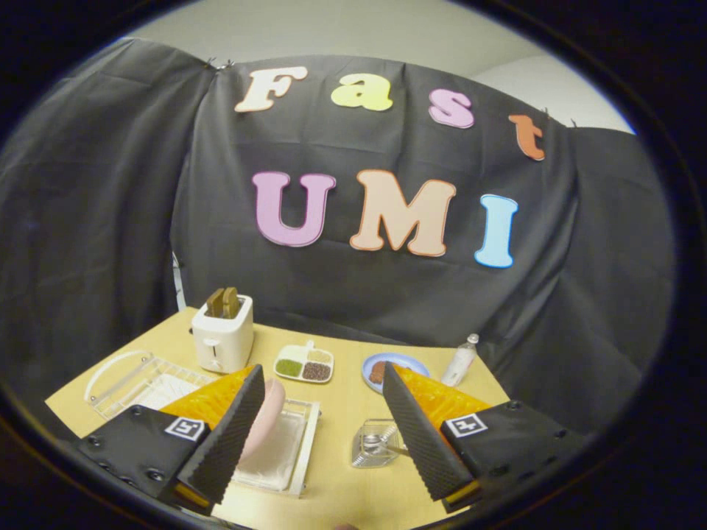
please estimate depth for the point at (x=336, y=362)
64.2 cm
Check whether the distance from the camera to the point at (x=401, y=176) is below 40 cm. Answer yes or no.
no
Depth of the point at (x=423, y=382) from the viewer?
11.1 cm
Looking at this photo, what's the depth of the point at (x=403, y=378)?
11.8 cm
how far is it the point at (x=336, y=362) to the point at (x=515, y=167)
105.8 cm
